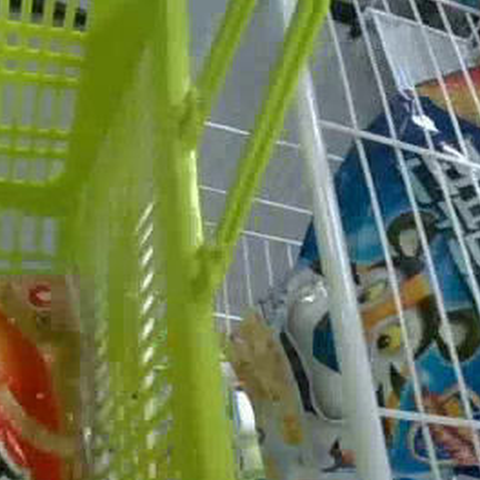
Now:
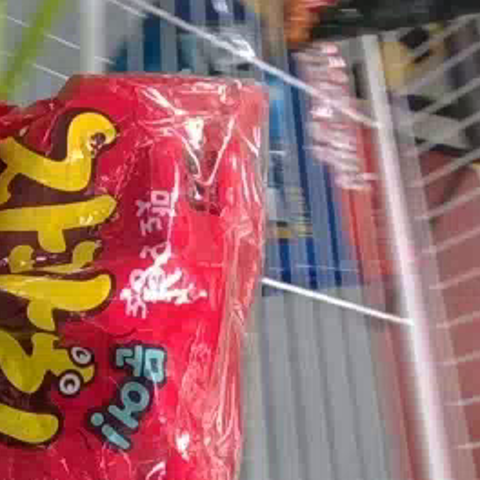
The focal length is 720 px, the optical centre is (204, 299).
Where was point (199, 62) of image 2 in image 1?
[425, 189]
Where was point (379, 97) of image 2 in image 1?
out of view
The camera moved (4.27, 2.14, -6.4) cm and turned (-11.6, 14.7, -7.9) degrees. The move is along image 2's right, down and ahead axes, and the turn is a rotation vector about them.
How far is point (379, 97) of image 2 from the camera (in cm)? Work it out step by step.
In image 1: out of view, so can't triangulate
Depth ≈ 55.5 cm
